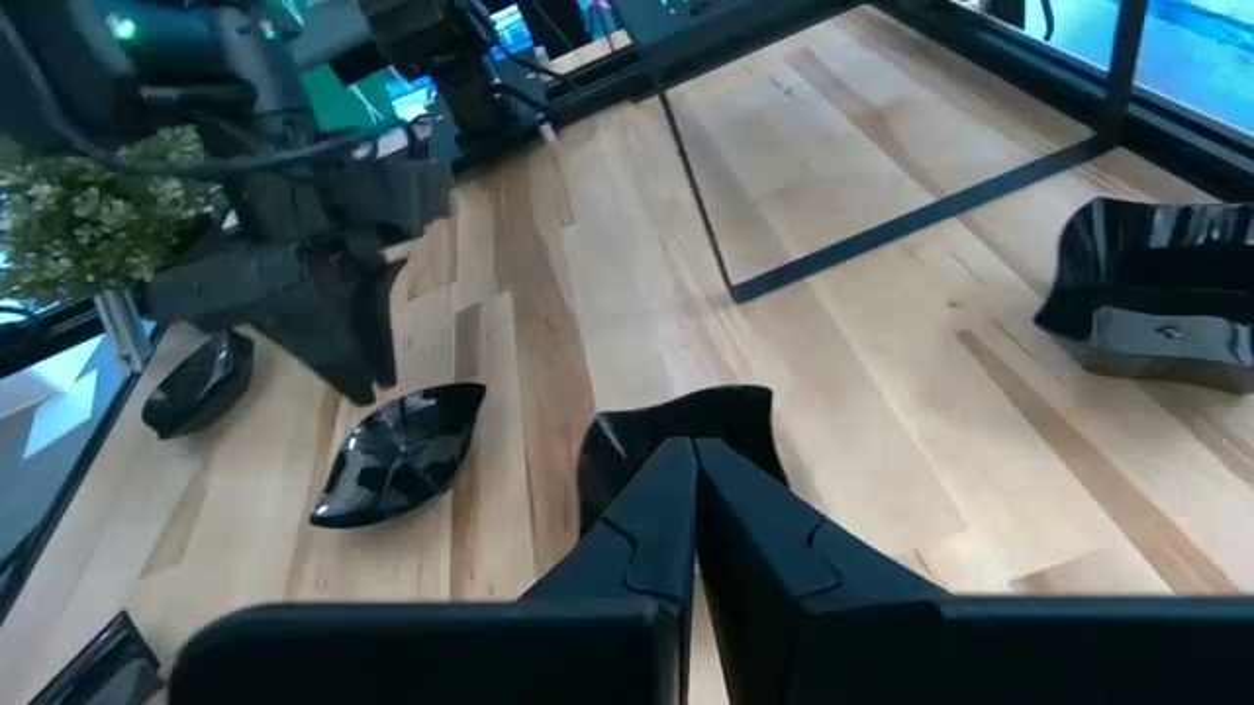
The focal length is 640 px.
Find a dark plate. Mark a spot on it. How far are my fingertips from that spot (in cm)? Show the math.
Where the fingertips would meet: at (700, 462), depth ≈ 10.9 cm
Dark plate: at (406, 447), depth ≈ 34.3 cm
Forward = object depth - fingertip depth = 34.3 - 10.9 = 23.4 cm
Right of the fingertips ≈ -13.6 cm
Down from the fingertips ≈ 3.2 cm
Straight-line distance = √(forward² + right² + down²) = √(23.4² + (-13.6)² + 3.2²) = 27.3 cm
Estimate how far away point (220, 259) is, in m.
0.264
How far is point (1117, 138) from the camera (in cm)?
34.2
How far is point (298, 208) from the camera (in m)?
0.316
